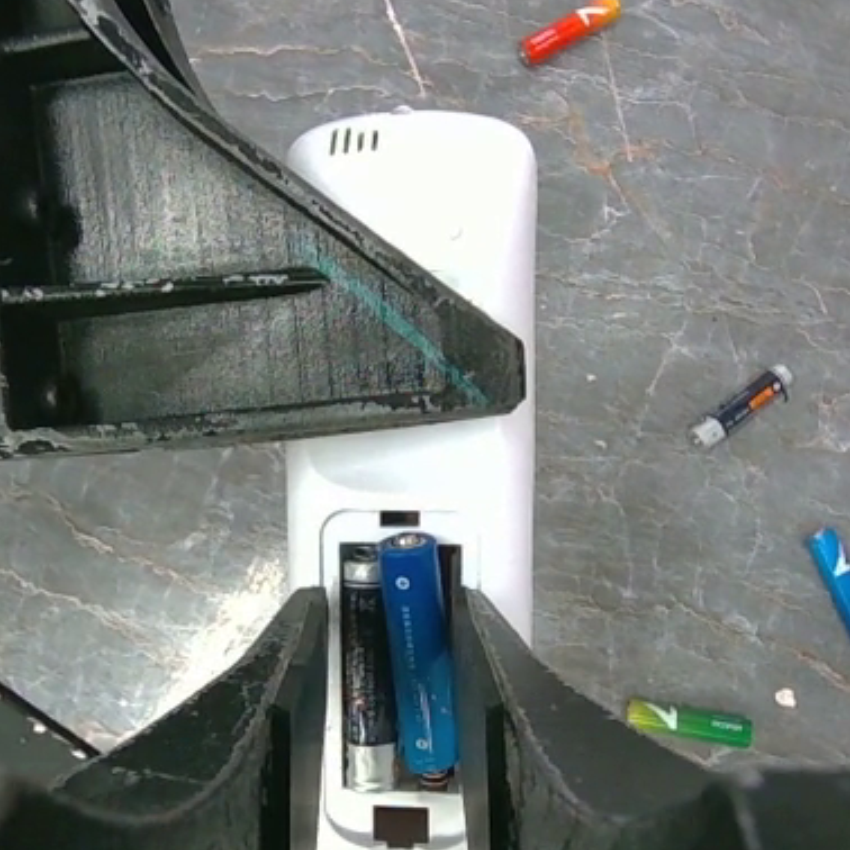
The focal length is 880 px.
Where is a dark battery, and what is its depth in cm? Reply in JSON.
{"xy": [367, 684], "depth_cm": 15.4}
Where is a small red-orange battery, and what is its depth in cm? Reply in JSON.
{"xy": [536, 48], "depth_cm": 35.3}
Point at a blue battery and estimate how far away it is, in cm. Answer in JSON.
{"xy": [826, 547], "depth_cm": 31.0}
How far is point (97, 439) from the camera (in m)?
0.13
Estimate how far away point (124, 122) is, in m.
0.14
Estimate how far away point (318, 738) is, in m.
0.13
